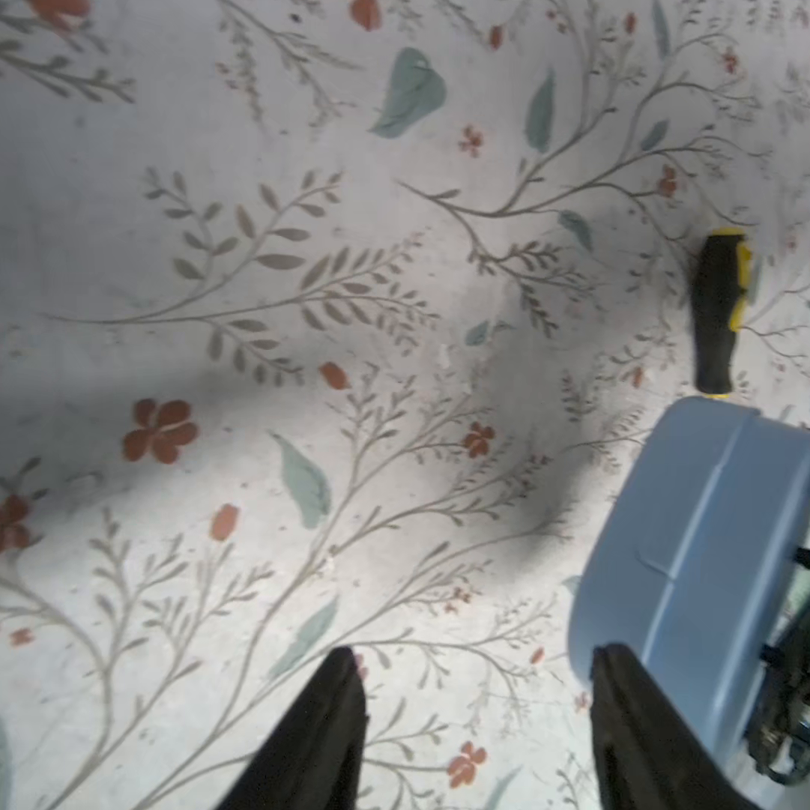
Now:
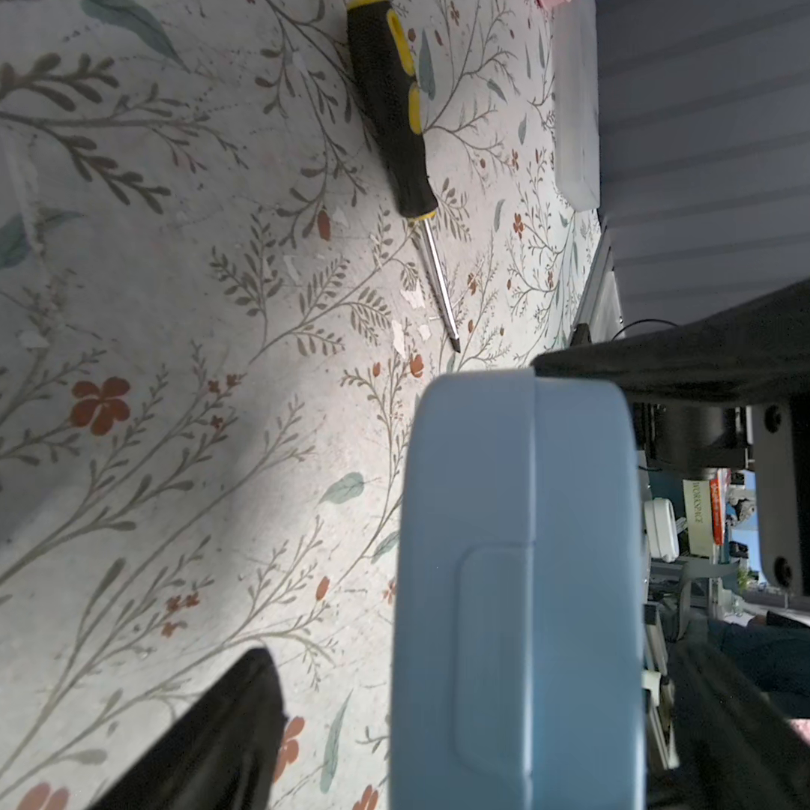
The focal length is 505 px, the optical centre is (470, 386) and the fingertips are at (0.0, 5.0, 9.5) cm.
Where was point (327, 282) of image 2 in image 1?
[624, 419]
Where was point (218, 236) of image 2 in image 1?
[571, 362]
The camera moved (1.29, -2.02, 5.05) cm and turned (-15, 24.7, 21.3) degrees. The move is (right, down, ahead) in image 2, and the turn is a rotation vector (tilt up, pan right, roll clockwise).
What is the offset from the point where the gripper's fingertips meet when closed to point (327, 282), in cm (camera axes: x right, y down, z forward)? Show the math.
In image 1: (624, 419)
Lens distortion: small
Corrected for the turn = (624, 419) rotated by (15, -24.7, -21.3) degrees = (383, 270)
Shift in x = 383 - 327 = 56 px
Pixels from centre = 383 - 470 = -87 px
Depth = (focal length × move right - pixels from centre × move ahead) / shift = (505 × 1.29 - (-87) × 5.05) / 56 = (651.45 - (-439.35)) / 56 = 1090.8 / 56 = 19.5 cm
Right of the camera ≈ -5.6 cm
Down from the camera ≈ -3.7 cm
Offset = (right, down, depth) - fingertips = (-5.6, -3.7, 19.5) - (0.0, 5.0, 9.5) = (-5.6, -8.7, 10.0) cm
Between the fingers? no
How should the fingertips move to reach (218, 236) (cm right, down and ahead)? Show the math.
In image 1: (571, 362)
Lens distortion: small
Corrected for the turn = (571, 362) rotated by (15, -24.7, -21.3) degrees = (310, 229)
Shift in x = 310 - 218 = 92 px
Pixels from centre = 310 - 470 = -160 px
Depth = (focal length × move right - pixels from centre × move ahead) / shift = (505 × 1.29 - (-160) × 5.05) / 92 = (651.45 - (-808)) / 92 = 1459.45 / 92 = 15.9 cm
Right of the camera ≈ -8.0 cm
Down from the camera ≈ -4.4 cm
Offset = (right, down, depth) - fingertips = (-8.0, -4.4, 15.9) - (0.0, 5.0, 9.5) = (-8.0, -9.4, 6.4) cm
Between the fingers? no
